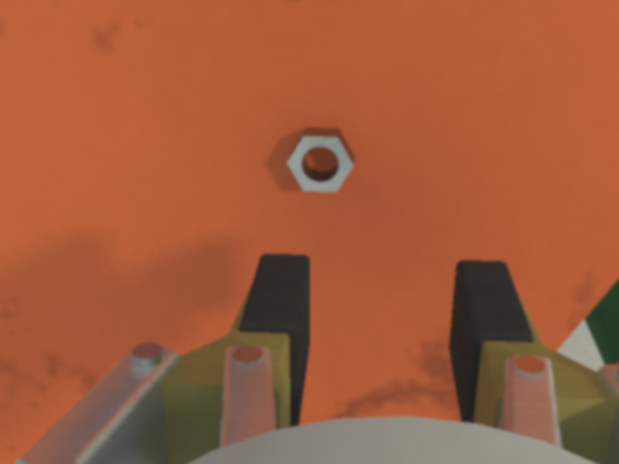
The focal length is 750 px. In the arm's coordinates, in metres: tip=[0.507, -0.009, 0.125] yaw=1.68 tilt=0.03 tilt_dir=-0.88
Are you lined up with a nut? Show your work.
Nut: pixel (318, 177)
Going straight down, the gripper lands at: (383, 173)
Error right in the picture ≈ -0.018 m
Error up in the picture ≈ 0.000 m
Picture right, in the arm's axes = (cos(yaw), sin(yaw)) = (cos(1.68), sin(1.68)) = (-0.109, 0.994)
Picture up, in the arm's axes = (-sin(yaw), cos(yaw)) = (-0.994, -0.109)
Move = error right × picture right + error up × picture up = -0.018 × (-0.109, 0.994) + 0.000 × (-0.994, -0.109) = (0.002, -0.018) m
Goal = tip + move = (0.507, -0.009) + (0.002, -0.018) = (0.509, -0.027) m
Distance to move = √(0.002² + (-0.018)²) = 0.018 m
Lined up (within 0.02 m)? 0.018 < 0.02, so yes
